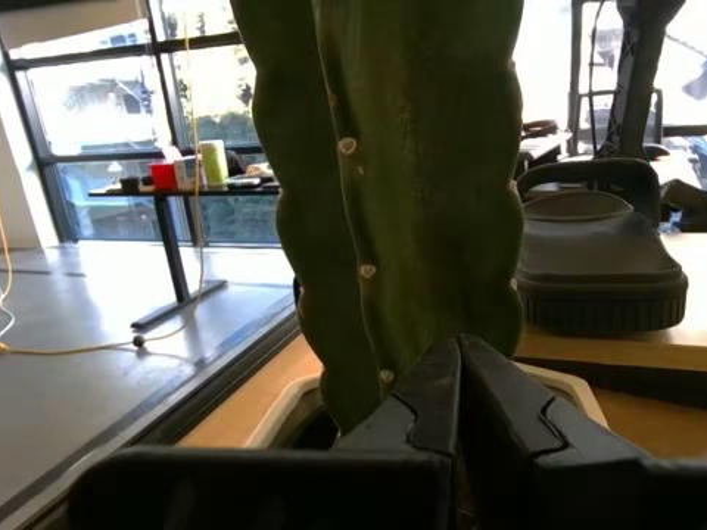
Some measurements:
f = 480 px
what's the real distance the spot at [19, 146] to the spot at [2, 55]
Approximately 0.751 m
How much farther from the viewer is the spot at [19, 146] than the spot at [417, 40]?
Approximately 4.420 m
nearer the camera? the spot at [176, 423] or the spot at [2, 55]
The spot at [176, 423]
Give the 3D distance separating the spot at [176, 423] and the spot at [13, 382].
Approximately 2.555 m
